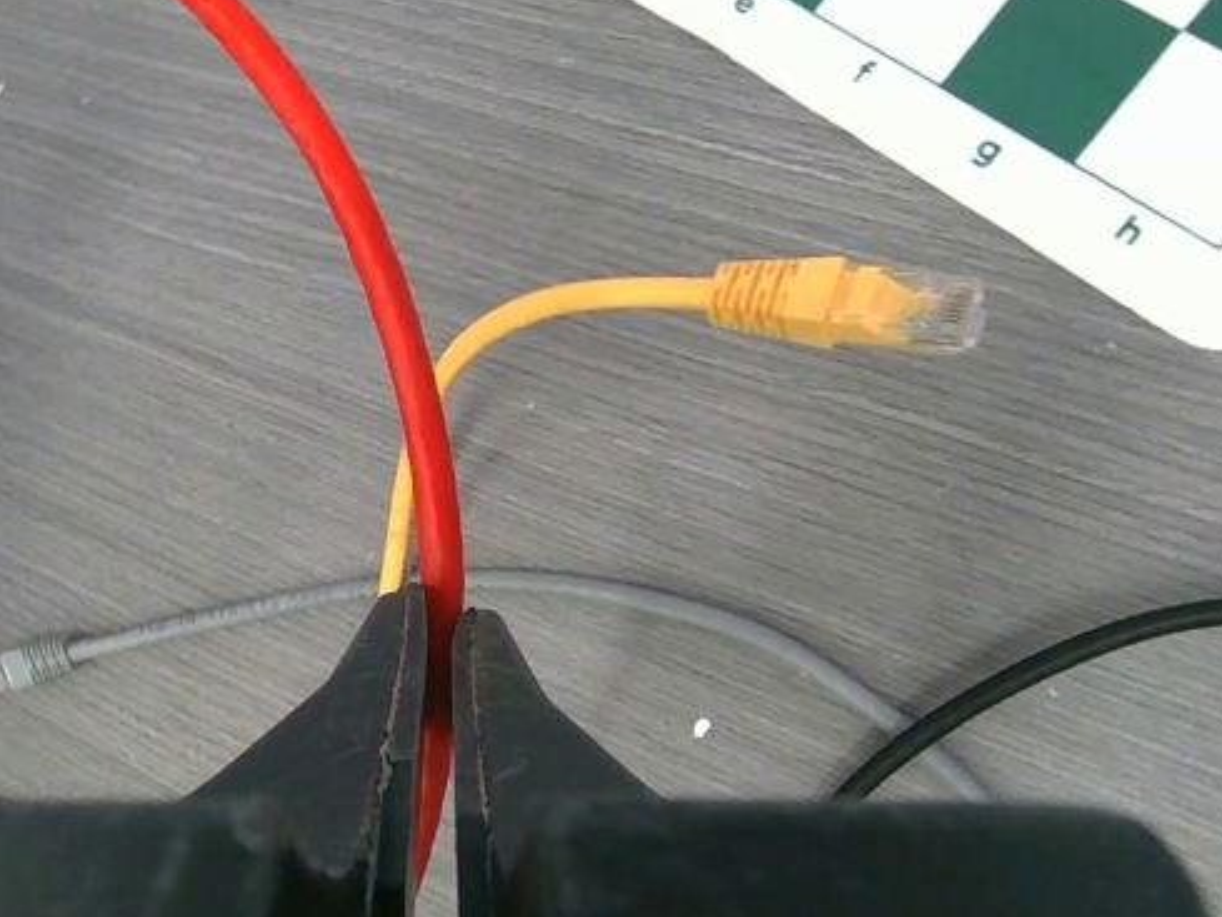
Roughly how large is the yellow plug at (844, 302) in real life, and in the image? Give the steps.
True size ≈ 4.4 cm
Edges: (708, 297), (980, 307)
Apparent size = √((980 - 708)² + (307 - 297)²) = 272 px
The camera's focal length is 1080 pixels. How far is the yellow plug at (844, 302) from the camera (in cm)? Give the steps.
Distance from the camera = focal length × true size / apparent size = 1080 × 4.4 / 272 = 17.5 cm
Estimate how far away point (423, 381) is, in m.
0.142
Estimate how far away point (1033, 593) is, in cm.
25.5
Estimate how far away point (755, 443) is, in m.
0.277
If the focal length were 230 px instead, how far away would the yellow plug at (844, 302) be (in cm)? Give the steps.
Distance from the camera = focal length × true size / apparent size = 230 × 4.4 / 272 = 3.7 cm
